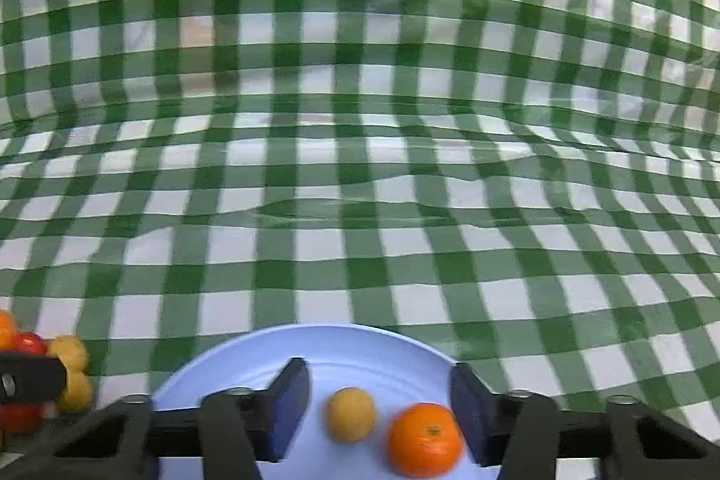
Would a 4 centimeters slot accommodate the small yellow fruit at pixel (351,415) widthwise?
yes
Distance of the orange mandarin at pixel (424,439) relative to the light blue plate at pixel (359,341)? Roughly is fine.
The 3D distance between the light blue plate at pixel (359,341) and the orange mandarin at pixel (424,439) comes to 7 centimeters.
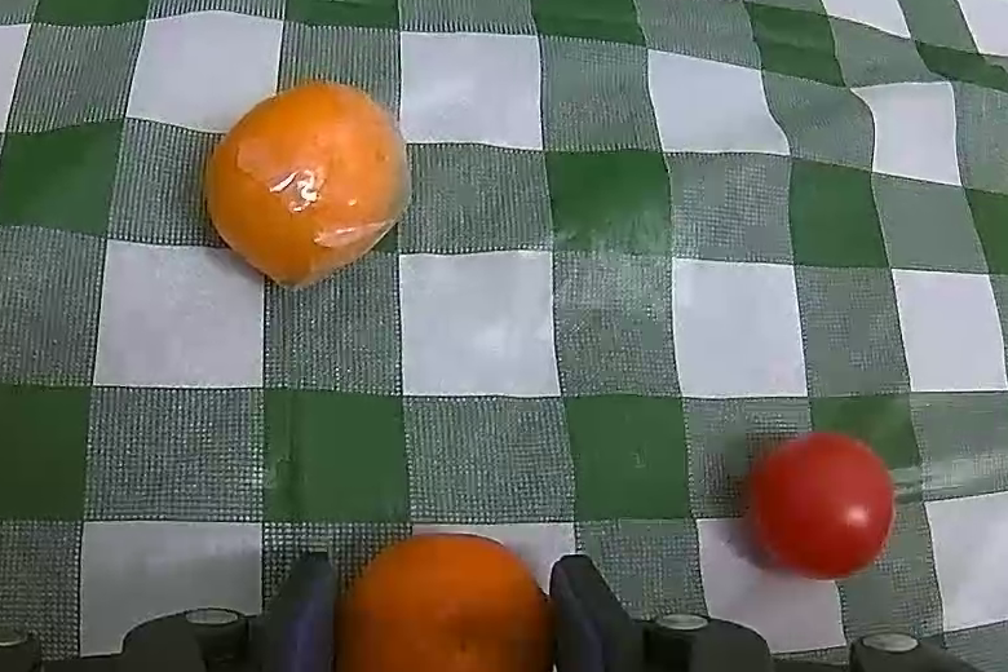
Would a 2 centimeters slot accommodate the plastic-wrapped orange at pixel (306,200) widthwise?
no
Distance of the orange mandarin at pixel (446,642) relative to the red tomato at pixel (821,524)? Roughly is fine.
The 3D distance between the red tomato at pixel (821,524) and the orange mandarin at pixel (446,642) comes to 8 centimeters.
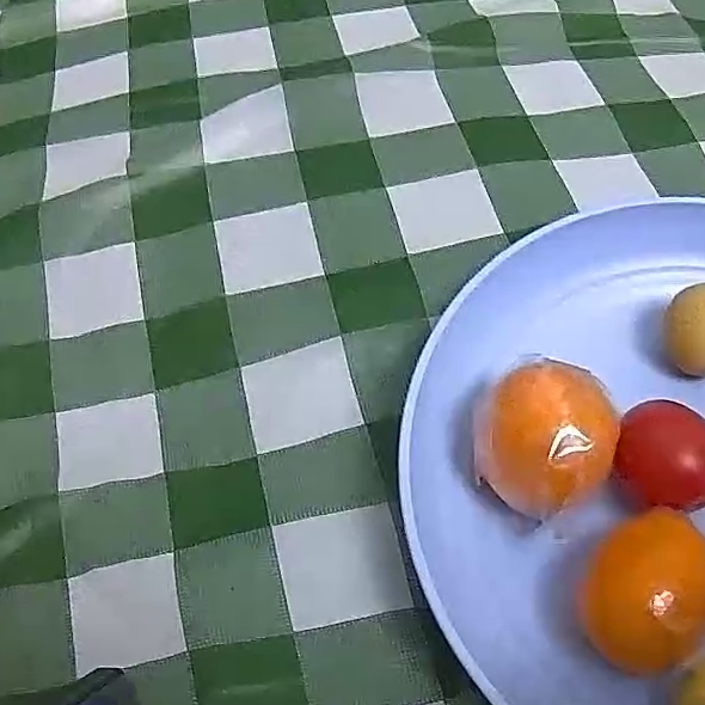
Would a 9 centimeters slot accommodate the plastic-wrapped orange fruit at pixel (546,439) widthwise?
yes
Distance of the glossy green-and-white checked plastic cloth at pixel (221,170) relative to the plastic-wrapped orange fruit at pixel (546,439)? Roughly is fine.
The 3D distance between the plastic-wrapped orange fruit at pixel (546,439) and the glossy green-and-white checked plastic cloth at pixel (221,170) comes to 16 centimeters.
